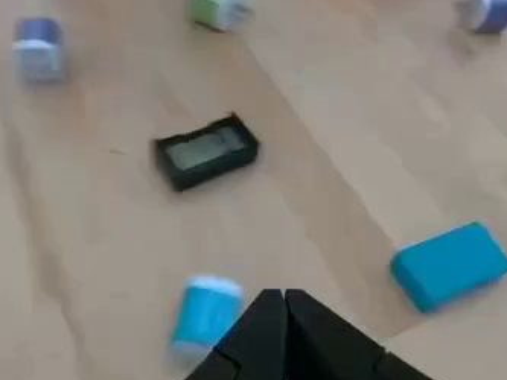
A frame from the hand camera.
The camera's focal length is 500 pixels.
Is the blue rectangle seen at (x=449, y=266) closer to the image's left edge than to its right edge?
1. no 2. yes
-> 1
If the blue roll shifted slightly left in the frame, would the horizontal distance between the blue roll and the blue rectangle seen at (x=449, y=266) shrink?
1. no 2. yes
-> 1
